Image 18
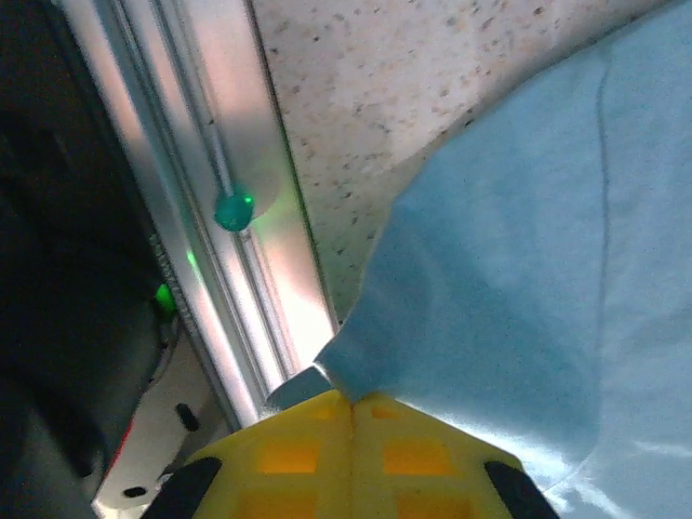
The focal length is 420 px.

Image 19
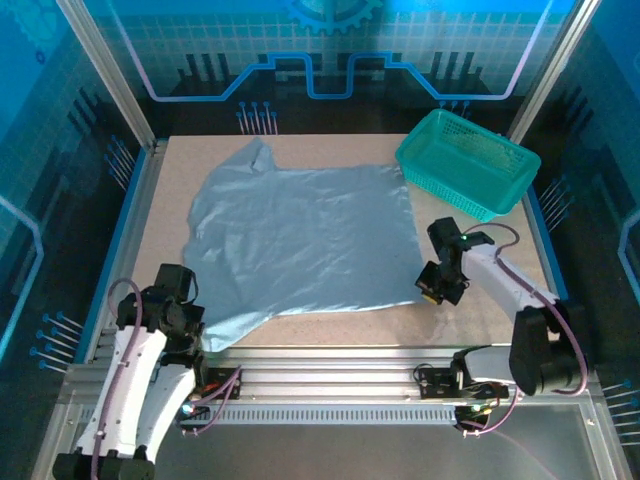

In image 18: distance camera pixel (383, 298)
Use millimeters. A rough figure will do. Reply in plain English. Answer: Around 131 millimeters.
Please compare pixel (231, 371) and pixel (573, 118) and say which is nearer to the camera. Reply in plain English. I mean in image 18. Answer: Pixel (573, 118) is closest.
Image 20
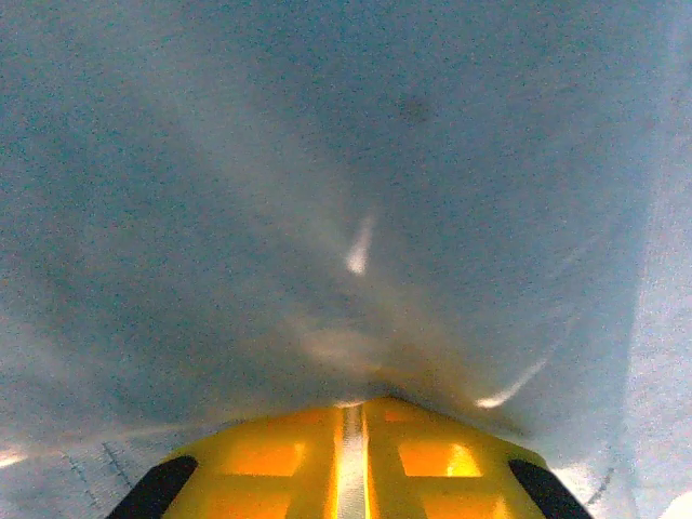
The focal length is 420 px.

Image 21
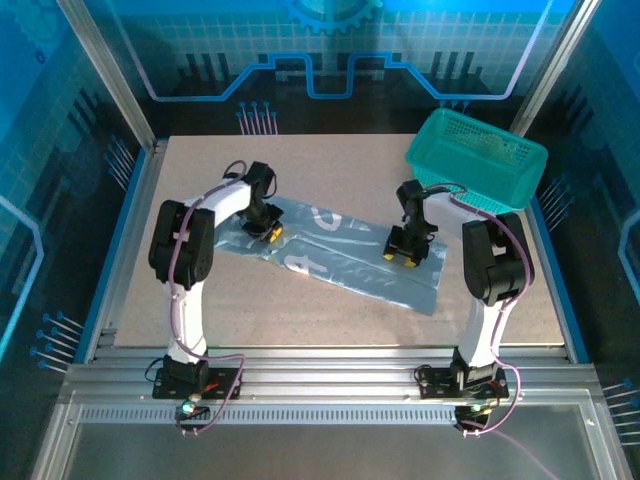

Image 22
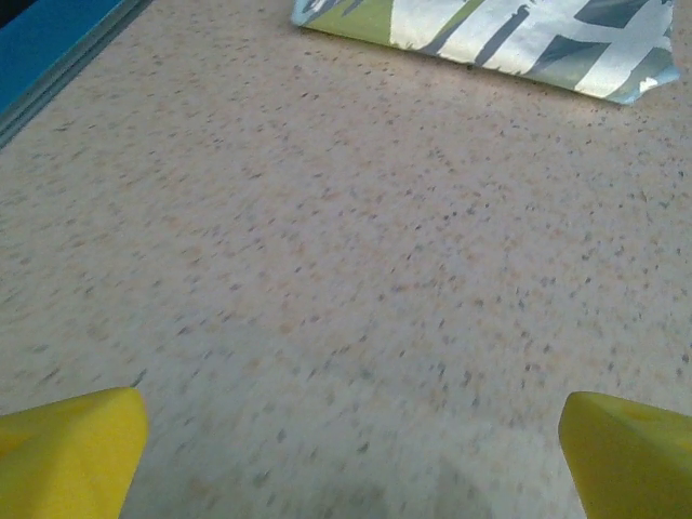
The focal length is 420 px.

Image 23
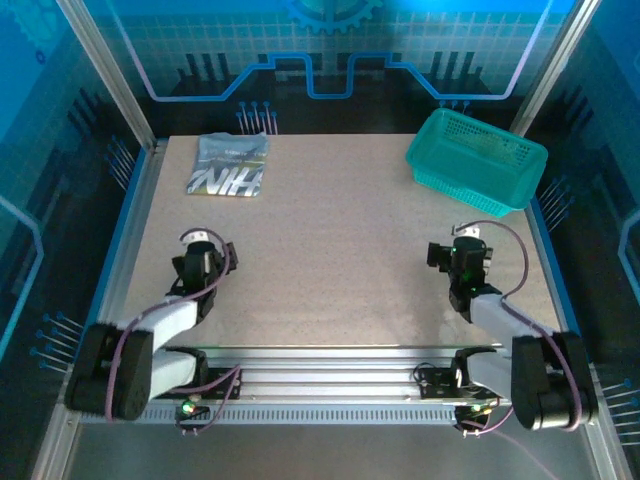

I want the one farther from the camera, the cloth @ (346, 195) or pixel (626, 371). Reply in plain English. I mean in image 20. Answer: Pixel (626, 371) lies farther out.
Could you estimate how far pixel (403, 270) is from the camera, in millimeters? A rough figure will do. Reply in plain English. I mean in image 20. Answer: Approximately 73 millimeters.
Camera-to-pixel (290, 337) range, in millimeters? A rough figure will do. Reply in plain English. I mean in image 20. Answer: I'd say 78 millimeters.
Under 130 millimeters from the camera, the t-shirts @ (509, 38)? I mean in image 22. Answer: nope
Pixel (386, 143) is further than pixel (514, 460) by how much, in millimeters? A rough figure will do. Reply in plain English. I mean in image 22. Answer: That's about 78 millimeters.
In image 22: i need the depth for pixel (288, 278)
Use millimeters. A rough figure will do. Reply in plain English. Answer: Approximately 178 millimeters.
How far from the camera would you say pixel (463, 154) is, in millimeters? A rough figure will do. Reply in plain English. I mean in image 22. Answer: I'd say 216 millimeters.
